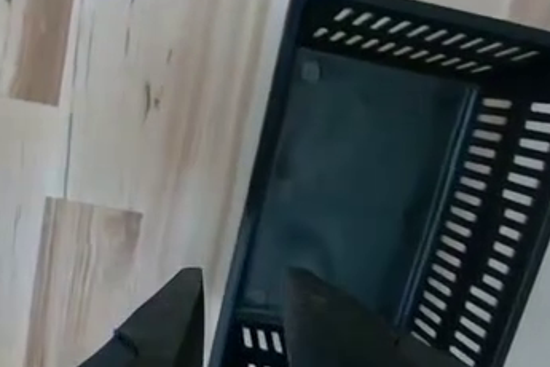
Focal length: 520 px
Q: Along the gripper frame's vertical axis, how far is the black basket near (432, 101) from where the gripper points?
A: up: 0.021 m
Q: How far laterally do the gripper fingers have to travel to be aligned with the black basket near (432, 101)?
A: right: 0.091 m
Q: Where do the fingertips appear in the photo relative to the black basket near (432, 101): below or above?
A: below
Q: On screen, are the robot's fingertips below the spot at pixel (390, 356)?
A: no
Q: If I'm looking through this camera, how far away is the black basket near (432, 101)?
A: approx. 0.226 m
